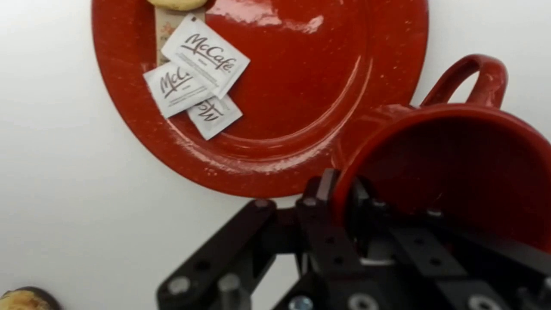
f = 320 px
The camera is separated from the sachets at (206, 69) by 0.262 m.
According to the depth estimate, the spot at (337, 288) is 0.077 m from the camera.
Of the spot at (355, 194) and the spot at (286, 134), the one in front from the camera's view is the spot at (355, 194).
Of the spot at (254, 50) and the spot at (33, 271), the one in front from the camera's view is the spot at (254, 50).
